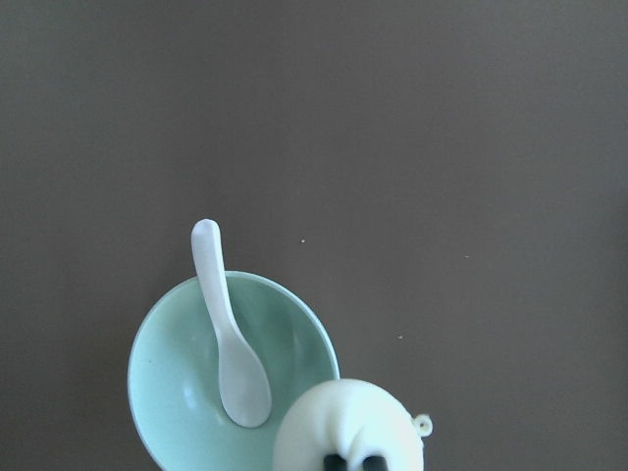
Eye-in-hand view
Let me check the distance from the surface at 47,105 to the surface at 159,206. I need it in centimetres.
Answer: 13.5
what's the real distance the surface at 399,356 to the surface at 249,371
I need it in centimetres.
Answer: 9.9
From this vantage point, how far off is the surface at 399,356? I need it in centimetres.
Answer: 30.1
